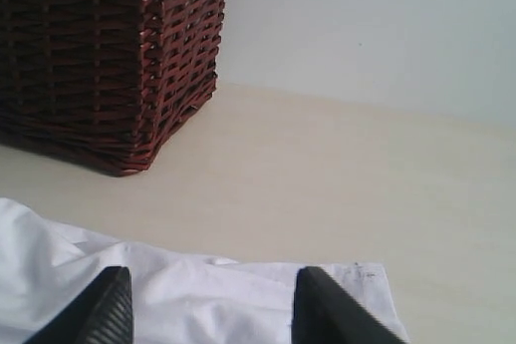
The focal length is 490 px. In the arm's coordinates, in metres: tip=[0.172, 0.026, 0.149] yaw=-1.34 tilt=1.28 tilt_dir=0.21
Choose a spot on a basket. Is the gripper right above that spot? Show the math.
Basket: at (64, 44)
Spot straight below the gripper: below the image
Error right in the image ≈ -0.114 m
Error up in the image ≈ 0.308 m
Image right, in the arm's axes = (cos(yaw), sin(yaw)) = (cos(-1.34), sin(-1.34)) = (0.229, -0.973)
Image up, in the arm's axes = (-sin(yaw), cos(yaw)) = (0.973, 0.229)
Move = error right × image right + error up × image up = -0.114 × (0.229, -0.973) + 0.308 × (0.973, 0.229) = (0.274, 0.181) m
Target = tip + move = (0.172, 0.026) + (0.274, 0.181) = (0.446, 0.207) m
Length of the move = √(0.274² + 0.181²) = 0.328 m
Lined up (within 0.02 m)? 0.328 ≥ 0.02, so no
